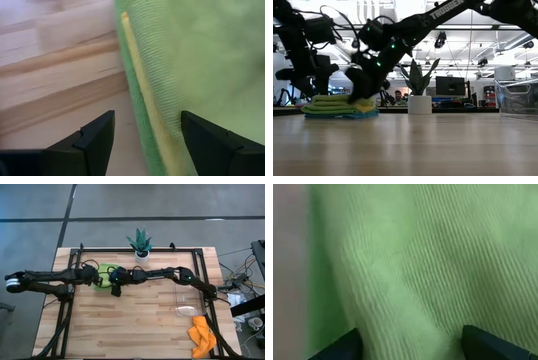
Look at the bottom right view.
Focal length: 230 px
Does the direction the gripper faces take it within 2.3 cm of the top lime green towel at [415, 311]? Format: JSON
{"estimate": true}
